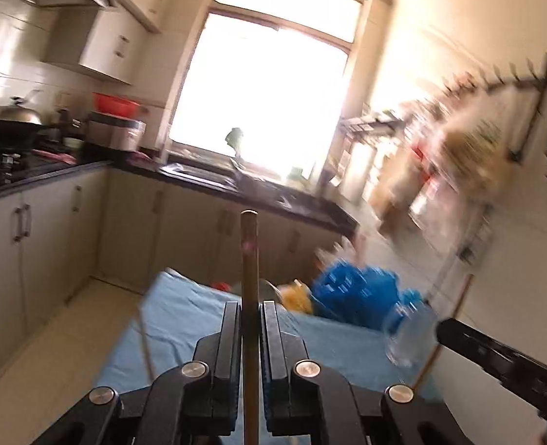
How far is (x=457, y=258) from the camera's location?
811 millimetres

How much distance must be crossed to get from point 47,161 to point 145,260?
0.838 meters

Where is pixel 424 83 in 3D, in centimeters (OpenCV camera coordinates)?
(75.6, -68.7, 123.4)

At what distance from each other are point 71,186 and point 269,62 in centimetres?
162.8

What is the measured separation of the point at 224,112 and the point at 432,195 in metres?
1.675

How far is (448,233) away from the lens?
0.835m

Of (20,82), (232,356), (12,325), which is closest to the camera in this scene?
(232,356)

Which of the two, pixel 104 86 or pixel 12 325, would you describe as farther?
pixel 104 86

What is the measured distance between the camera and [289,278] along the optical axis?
67.86 inches

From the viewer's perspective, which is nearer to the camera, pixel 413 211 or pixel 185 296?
pixel 185 296

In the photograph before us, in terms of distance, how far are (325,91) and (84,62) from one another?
1649 mm

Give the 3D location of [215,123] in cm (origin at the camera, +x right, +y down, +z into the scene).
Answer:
(-42.1, -74.0, 210.7)

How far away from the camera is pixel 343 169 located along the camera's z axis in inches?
77.58

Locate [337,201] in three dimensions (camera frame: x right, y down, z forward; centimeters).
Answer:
(45.6, -15.2, 208.5)

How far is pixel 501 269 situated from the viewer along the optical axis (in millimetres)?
619

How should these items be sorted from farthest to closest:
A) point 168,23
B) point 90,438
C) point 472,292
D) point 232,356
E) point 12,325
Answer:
point 168,23 > point 12,325 > point 472,292 > point 232,356 > point 90,438

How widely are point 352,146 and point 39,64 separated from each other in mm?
2027

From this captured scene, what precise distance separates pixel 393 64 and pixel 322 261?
133.7cm

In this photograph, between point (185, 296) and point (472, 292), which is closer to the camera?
point (185, 296)

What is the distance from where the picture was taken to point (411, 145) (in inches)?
39.88

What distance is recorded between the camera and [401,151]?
121.7cm

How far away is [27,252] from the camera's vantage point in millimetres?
859

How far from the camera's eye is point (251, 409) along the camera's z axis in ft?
0.344
